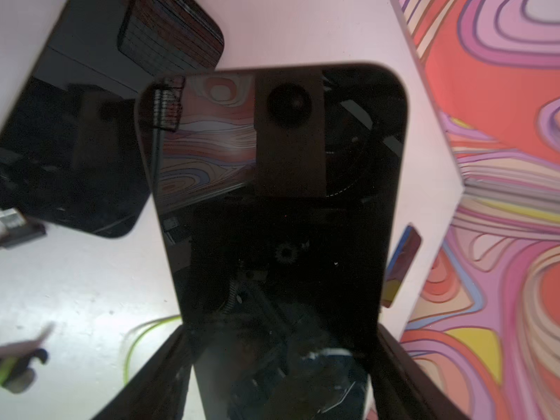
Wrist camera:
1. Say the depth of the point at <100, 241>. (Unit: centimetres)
15.3 centimetres
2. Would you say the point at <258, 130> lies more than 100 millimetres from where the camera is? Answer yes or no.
no
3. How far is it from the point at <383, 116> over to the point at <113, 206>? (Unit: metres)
0.159 metres
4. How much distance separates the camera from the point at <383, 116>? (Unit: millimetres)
64 millimetres
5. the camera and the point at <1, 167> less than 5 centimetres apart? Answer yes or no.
no
